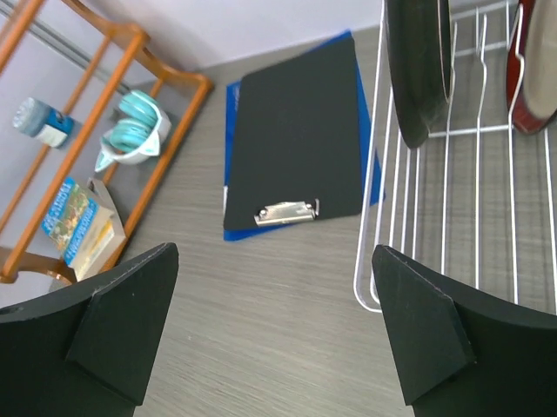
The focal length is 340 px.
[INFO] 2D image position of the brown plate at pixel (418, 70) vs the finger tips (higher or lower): higher
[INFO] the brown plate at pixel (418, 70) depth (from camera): 10.5 in
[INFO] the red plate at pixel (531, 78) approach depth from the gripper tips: 9.3 in
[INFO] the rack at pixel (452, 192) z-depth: 15.1 in
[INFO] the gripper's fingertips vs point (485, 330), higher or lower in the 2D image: higher
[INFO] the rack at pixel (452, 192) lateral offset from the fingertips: 7.8 in right
